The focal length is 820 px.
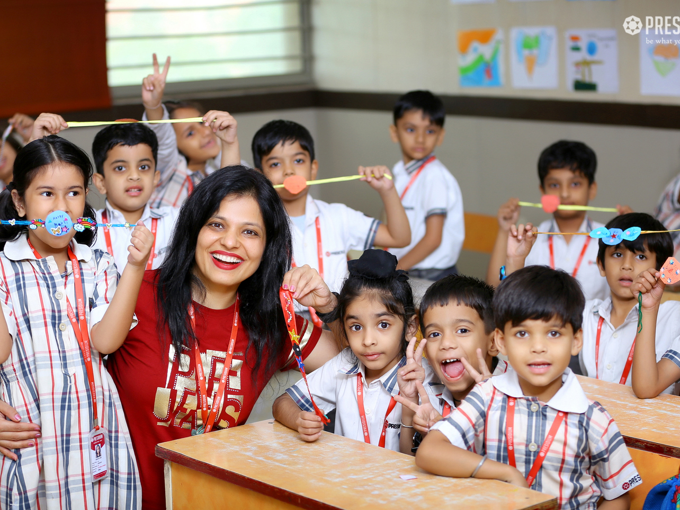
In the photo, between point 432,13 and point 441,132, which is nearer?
point 441,132

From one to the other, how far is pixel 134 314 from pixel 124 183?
1195mm

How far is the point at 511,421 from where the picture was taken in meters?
1.90

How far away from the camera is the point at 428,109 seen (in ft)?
14.7

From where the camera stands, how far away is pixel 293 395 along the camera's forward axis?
2.39m

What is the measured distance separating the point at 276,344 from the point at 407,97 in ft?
8.10

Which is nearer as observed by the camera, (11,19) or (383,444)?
(383,444)

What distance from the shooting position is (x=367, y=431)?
2354mm

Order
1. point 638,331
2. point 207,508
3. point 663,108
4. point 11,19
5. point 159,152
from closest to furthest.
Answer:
point 207,508, point 638,331, point 159,152, point 663,108, point 11,19

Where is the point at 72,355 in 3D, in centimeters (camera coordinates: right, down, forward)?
(-76, 28, 233)

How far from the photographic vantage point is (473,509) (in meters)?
1.65

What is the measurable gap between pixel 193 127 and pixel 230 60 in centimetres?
326

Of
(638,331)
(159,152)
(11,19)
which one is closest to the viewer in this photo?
(638,331)

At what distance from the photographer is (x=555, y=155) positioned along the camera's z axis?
157 inches

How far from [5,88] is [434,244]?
13.7 ft

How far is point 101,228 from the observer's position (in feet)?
10.8

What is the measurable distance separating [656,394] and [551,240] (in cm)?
152

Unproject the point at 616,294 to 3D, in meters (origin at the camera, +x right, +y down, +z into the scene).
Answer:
(0.99, 0.14, 2.92)

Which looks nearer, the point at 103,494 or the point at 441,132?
the point at 103,494

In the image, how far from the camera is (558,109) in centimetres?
583

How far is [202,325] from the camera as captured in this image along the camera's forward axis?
2382mm

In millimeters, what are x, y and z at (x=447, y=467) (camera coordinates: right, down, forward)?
(241, 476, 1834)

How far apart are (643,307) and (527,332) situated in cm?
71
